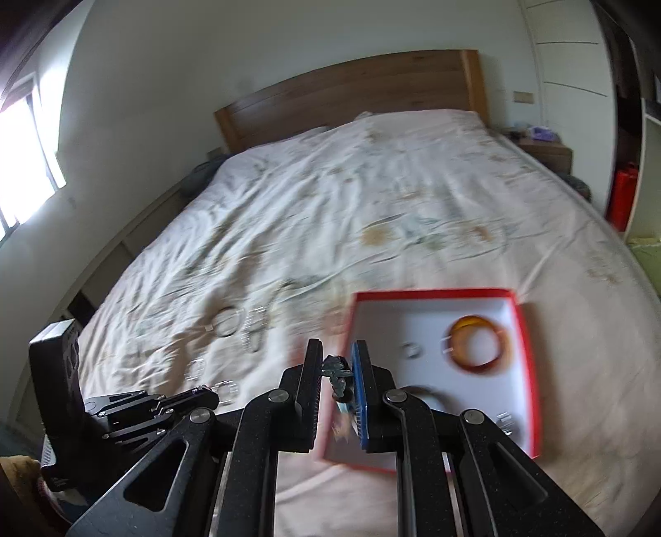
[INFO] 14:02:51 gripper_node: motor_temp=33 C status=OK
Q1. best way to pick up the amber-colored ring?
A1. Grip it gently across the band with one finger inside the hole and one outside, then lift straight up.

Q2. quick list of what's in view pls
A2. Bed, headboard, window, nightstand, red-rimmed tray, rings or bangles, black gripper.

Q3. Judging from the image, how far is the wooden headboard seen at (351, 91) from pixel (312, 276)? No need to be exact.
A3. Somewhere around 147 cm.

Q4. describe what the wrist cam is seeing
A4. A black gripper holds a small dark item over a bed, where jewelry-like pieces are spread on the cover and in a red-rimmed white tray.

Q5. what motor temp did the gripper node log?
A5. 33 C

